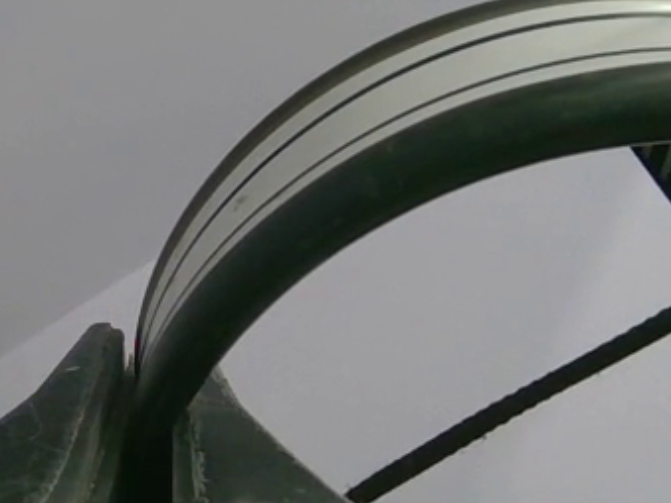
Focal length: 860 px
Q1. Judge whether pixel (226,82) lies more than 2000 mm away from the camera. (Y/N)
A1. N

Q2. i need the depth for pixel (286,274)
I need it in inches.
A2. roughly 3.7 in

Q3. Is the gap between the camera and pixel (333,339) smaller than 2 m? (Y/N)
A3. Y

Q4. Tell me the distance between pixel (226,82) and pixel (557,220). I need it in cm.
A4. roughly 40.7 cm

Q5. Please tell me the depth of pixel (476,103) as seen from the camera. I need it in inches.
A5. roughly 3.6 in

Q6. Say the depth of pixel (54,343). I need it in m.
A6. roughly 1.066 m

